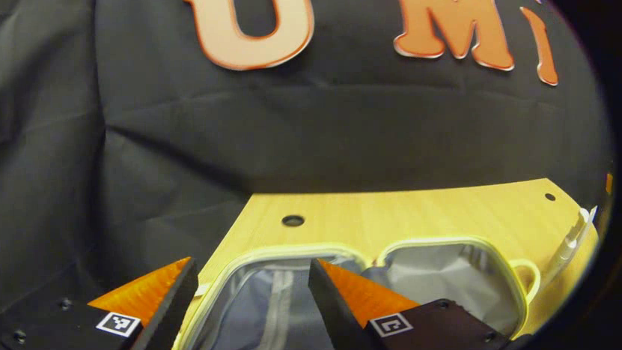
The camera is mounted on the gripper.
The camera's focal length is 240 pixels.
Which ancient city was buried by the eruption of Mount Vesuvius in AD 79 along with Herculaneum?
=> Pompeii was buried by that eruption.
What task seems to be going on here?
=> Handling a small open case, perhaps packing or closing it.
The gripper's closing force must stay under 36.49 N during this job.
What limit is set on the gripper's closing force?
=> The closing force must stay under 36.49 N.
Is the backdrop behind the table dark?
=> Yes, it is.
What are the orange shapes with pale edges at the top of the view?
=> They look like decorative letters.
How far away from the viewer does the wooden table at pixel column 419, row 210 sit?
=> 61cm.
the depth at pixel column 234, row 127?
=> 60cm.
